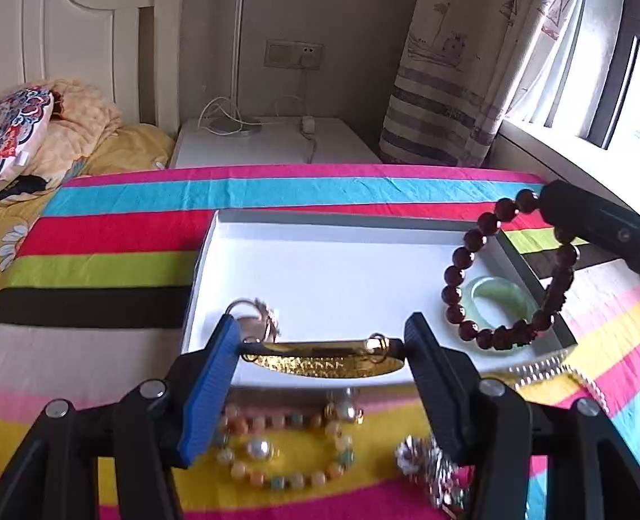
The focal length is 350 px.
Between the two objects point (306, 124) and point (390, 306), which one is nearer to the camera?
point (390, 306)

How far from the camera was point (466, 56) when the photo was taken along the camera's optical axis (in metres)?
0.707

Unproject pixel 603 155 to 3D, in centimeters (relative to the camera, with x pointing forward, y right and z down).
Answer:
(64.2, 72.7, -25.1)

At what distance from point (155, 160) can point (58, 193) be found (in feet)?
1.461

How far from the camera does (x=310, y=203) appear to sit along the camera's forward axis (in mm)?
387

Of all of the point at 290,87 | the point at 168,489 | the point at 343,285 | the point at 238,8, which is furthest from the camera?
the point at 290,87

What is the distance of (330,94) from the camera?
3.398 ft

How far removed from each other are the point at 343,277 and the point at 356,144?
71.7 cm

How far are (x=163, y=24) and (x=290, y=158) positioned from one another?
1.764ft

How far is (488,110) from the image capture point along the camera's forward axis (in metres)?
0.613

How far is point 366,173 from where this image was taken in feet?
1.519

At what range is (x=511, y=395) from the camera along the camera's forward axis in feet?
0.235

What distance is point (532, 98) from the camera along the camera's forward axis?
24.88 inches

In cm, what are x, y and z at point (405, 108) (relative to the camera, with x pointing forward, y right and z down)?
(82.2, 22.2, -38.9)

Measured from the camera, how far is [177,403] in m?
0.074

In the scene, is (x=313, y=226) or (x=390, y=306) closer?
(x=390, y=306)

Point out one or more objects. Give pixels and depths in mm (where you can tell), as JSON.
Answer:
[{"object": "shallow white cardboard box", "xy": [234, 259], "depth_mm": 297}, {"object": "flat gold leaf-shaped bangle", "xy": [325, 358]}, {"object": "pastel bead bracelet", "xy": [285, 451]}, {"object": "dark red round-bead bracelet", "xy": [505, 270]}]

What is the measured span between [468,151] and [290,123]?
539 mm
